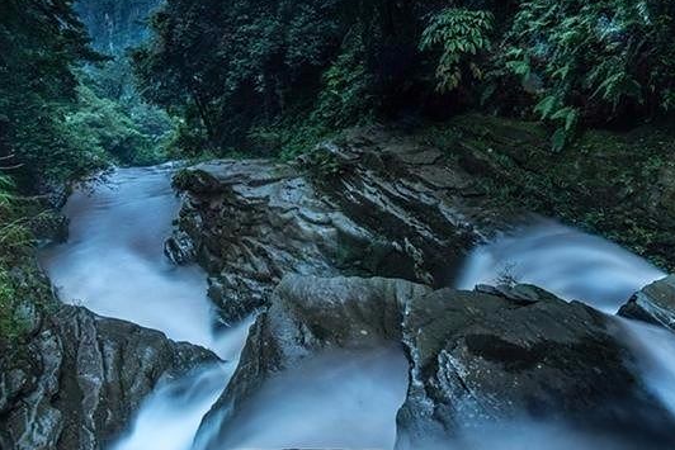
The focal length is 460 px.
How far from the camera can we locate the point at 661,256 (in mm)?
5361

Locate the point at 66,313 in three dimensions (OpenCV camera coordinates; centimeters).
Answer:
(-311, 103, 544)

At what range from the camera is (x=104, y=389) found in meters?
4.77

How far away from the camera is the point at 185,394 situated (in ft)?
16.6

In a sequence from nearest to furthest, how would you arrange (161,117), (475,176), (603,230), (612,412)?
(612,412)
(603,230)
(475,176)
(161,117)

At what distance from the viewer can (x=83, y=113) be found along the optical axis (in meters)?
27.1

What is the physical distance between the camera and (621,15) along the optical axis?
18.8 ft

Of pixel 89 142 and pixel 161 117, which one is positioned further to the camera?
pixel 161 117

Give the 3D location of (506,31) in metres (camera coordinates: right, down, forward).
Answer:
(2.99, -3.41, 7.97)

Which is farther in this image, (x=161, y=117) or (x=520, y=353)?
(x=161, y=117)

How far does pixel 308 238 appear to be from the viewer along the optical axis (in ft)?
22.4

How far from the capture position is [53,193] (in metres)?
10.6

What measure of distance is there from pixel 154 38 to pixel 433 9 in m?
12.3

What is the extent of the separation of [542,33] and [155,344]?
7.17m

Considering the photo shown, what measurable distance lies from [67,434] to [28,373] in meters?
0.67

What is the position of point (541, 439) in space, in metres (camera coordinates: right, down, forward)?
(1.42, 1.50, 3.09)

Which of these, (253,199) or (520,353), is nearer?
(520,353)

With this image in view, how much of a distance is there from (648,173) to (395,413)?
458 centimetres

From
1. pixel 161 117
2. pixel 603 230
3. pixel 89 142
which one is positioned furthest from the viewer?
pixel 161 117

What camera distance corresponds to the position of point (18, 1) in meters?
8.96

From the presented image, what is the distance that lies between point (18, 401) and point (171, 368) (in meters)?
1.53

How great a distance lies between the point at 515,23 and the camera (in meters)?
7.66

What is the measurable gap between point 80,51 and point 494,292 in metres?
11.4
